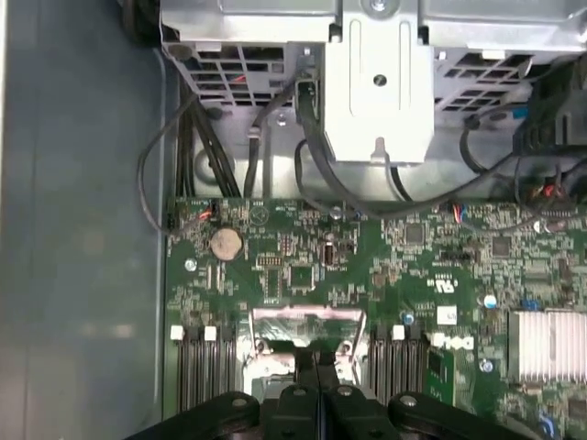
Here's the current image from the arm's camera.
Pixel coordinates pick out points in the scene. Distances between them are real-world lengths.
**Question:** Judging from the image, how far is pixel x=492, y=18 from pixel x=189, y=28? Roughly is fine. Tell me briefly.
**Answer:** Pixel x=492, y=18 and pixel x=189, y=28 sit about 135 millimeters from each other.

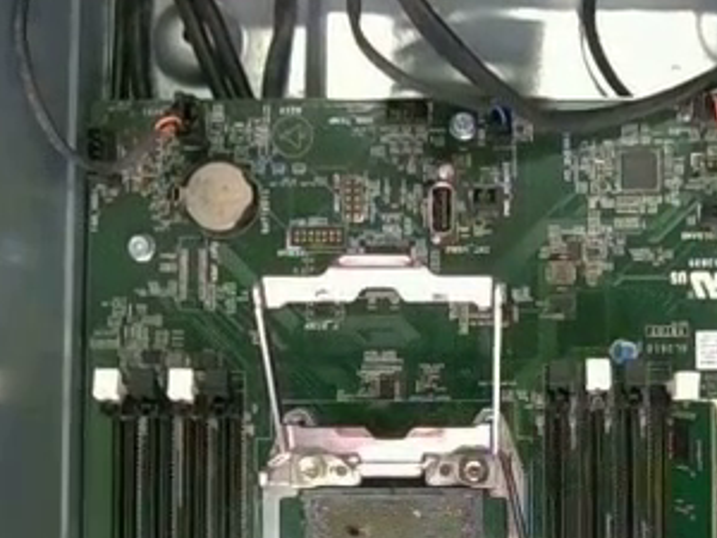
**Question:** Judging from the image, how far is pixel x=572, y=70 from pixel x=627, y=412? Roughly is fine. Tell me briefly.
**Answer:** Pixel x=572, y=70 and pixel x=627, y=412 sit about 107 millimeters from each other.

